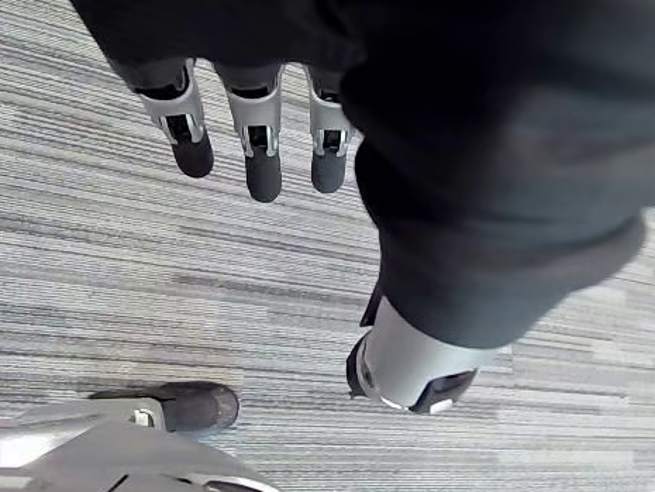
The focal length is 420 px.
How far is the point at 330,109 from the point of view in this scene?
17.0cm

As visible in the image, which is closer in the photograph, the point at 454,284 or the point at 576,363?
the point at 454,284

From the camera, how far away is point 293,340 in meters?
0.596

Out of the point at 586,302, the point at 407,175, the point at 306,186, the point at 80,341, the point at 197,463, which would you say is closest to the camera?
the point at 407,175

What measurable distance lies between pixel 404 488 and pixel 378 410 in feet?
0.397

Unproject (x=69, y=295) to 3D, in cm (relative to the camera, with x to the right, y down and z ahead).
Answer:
(-31.1, 6.0, 49.8)

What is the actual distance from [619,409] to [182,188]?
887 millimetres

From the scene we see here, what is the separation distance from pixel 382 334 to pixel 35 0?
0.672 metres

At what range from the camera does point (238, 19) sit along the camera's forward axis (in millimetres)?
76

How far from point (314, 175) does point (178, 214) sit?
1.303 feet

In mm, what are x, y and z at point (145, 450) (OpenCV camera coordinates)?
(-74, 83, 168)

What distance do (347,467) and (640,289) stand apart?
727 millimetres

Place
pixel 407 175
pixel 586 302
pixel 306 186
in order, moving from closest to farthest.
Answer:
pixel 407 175, pixel 306 186, pixel 586 302

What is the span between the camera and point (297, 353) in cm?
59.5

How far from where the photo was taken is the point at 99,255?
0.517 m

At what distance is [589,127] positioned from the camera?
0.053 meters

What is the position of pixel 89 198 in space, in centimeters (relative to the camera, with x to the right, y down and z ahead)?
(-30.0, -5.9, 52.3)

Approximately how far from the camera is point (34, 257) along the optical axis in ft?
1.611

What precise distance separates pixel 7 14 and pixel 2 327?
389 mm

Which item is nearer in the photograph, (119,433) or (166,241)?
(119,433)

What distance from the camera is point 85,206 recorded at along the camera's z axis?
0.520 metres

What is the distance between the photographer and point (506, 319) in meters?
0.085

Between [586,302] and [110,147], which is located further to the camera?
[586,302]
